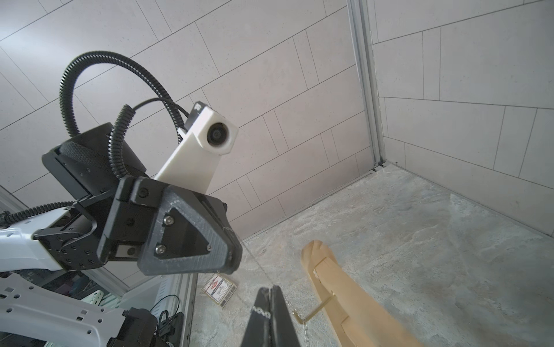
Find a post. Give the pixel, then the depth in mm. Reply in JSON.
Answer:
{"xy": [344, 300], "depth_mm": 133}

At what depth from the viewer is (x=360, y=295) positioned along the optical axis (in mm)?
126

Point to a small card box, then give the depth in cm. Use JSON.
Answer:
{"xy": [220, 288], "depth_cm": 52.6}

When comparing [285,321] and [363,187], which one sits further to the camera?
[363,187]

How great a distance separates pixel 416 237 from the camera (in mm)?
423

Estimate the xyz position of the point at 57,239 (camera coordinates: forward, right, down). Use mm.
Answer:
(233, -254, 62)

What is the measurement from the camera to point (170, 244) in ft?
0.546

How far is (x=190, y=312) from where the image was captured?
53.2 cm

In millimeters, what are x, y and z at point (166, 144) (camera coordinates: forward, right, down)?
(566, -299, -108)

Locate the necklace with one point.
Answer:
[260, 313]

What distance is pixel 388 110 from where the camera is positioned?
0.566 meters

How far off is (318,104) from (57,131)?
719 mm

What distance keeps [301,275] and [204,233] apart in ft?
1.308

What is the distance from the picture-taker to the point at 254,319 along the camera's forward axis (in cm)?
7.1

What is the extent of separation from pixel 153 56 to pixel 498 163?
783mm

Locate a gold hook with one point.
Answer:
(299, 318)

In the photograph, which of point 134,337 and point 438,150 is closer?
point 134,337

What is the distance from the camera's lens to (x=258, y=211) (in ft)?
2.322

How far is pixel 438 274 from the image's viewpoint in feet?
1.168

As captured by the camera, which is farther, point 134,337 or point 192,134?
point 134,337

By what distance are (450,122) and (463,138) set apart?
0.039 m
